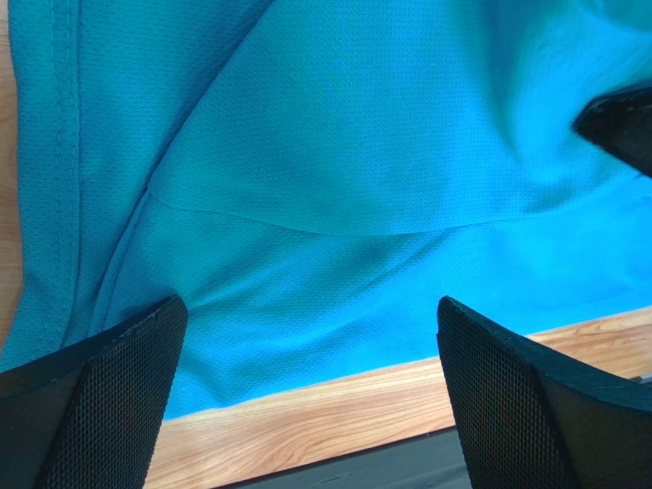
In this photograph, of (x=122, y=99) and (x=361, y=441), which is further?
(x=361, y=441)

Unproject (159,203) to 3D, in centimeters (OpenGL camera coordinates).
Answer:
(-4.9, 1.2, -12.7)

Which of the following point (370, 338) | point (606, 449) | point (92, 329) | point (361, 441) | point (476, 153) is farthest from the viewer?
point (361, 441)

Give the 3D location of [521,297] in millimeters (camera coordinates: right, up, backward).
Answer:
(106, -29, -243)

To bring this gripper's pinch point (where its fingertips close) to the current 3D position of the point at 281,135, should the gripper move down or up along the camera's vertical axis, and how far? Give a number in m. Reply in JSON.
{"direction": "up", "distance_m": 0.053}

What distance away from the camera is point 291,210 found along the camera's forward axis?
146 millimetres

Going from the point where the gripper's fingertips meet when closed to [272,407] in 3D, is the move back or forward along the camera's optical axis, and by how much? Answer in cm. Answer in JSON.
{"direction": "forward", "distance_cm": 5.6}

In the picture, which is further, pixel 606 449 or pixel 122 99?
pixel 122 99

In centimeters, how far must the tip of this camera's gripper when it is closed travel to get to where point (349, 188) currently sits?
4.2

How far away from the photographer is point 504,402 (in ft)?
0.317

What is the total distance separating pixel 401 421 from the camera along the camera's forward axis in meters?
0.265

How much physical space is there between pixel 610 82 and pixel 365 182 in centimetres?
9.7

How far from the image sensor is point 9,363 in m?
0.128

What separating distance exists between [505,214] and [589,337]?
19.0 cm

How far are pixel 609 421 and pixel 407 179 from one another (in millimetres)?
108

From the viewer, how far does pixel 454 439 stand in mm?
307

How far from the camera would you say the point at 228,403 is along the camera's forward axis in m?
0.178

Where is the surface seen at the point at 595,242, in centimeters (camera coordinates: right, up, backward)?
(14.7, 0.1, -24.4)

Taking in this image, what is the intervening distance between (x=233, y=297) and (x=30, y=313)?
0.203 ft

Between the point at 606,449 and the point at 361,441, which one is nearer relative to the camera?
the point at 606,449

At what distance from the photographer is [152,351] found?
116mm

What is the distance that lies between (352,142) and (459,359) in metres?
0.073

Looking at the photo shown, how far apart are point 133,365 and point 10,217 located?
0.053 metres

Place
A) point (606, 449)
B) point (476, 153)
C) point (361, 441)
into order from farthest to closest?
point (361, 441)
point (476, 153)
point (606, 449)

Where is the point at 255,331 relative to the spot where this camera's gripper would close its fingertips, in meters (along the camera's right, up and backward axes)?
(-0.021, -0.013, -0.019)

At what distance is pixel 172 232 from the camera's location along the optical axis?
0.439 feet

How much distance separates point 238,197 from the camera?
13.6cm
